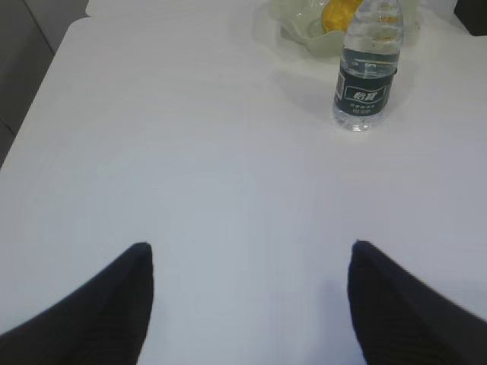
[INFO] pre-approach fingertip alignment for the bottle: right 11.8 cm and up 5.5 cm
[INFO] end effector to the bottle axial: 27.4 cm
